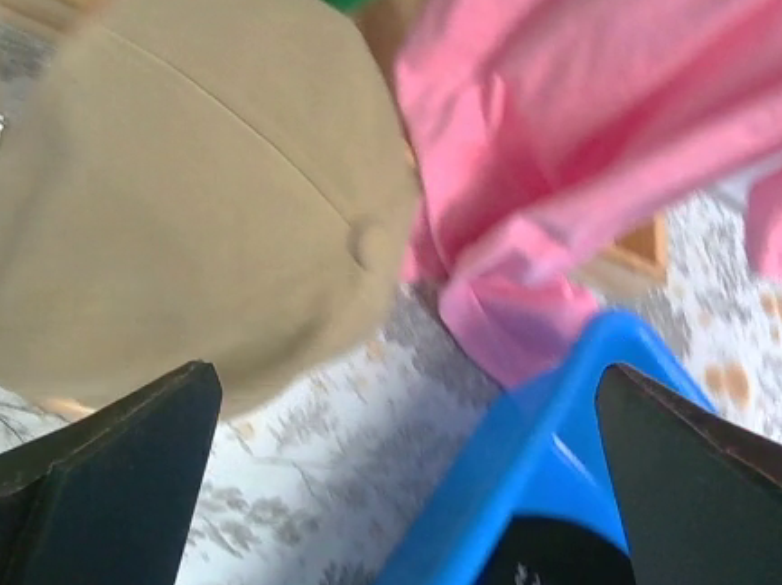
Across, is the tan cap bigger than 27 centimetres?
no

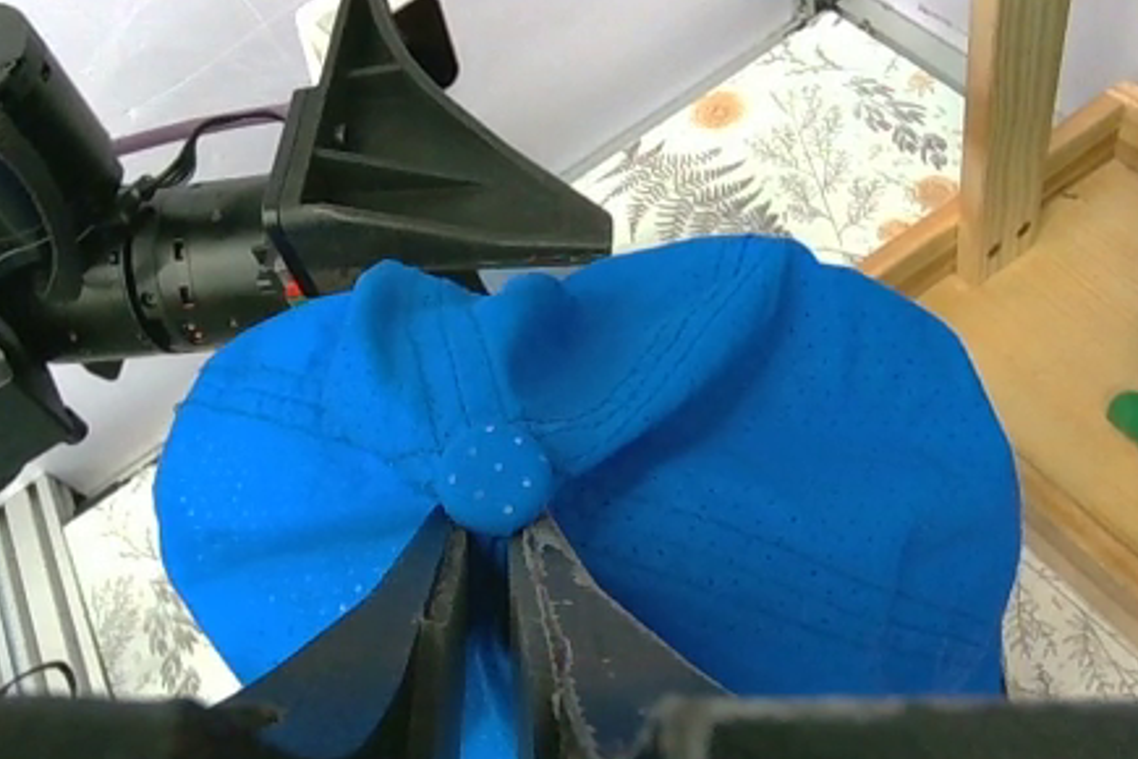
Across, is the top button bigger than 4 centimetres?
no

